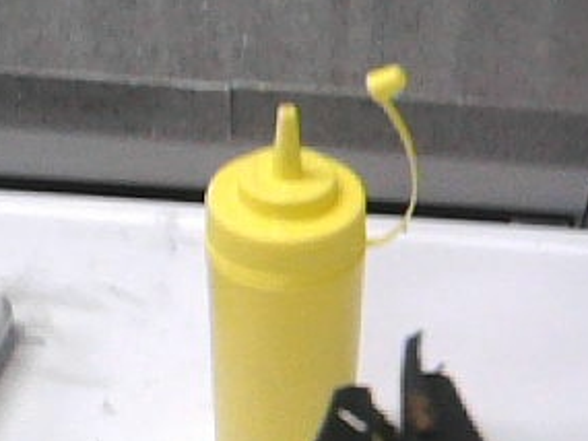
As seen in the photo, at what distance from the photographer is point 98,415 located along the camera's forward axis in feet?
1.69

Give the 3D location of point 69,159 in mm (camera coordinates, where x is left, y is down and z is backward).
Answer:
(139, -38, -645)

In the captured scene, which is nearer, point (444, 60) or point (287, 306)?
point (287, 306)

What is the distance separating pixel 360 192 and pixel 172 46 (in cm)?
27.8

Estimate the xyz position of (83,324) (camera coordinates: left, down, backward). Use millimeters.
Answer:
(113, 56, -565)

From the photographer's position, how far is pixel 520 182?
0.63 m

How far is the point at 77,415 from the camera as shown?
0.52 m

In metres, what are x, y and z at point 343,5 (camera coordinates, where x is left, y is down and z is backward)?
(-0.034, -0.147, -0.685)

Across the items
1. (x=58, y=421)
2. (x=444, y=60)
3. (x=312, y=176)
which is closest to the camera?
(x=312, y=176)

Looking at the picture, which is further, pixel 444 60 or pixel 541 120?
pixel 444 60

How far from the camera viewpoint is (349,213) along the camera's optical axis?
1.234 ft

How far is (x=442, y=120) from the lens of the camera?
59.1 centimetres

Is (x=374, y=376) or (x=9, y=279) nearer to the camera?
(x=374, y=376)

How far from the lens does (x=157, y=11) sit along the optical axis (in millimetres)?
666

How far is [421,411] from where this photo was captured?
0.10 meters

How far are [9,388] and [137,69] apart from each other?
19.5cm

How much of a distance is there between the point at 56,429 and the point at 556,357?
26.0 cm

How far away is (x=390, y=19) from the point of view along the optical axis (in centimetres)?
67.0

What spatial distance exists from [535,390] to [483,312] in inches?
2.43

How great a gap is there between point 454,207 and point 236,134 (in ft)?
0.49

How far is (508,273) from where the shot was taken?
0.60 meters

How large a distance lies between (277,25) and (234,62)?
0.06 m

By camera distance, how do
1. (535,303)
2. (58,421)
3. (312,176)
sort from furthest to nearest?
1. (535,303)
2. (58,421)
3. (312,176)
